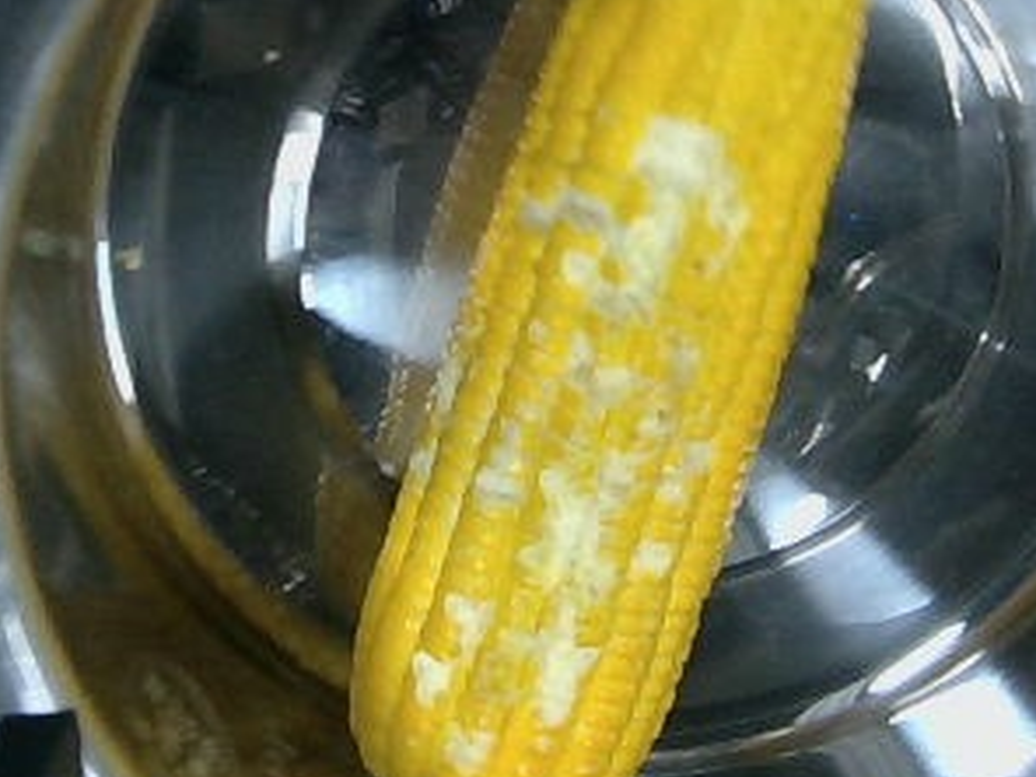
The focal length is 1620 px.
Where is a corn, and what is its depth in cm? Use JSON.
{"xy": [575, 474], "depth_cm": 23.0}
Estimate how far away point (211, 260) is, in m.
0.267
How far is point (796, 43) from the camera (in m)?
0.227
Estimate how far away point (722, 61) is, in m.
0.226
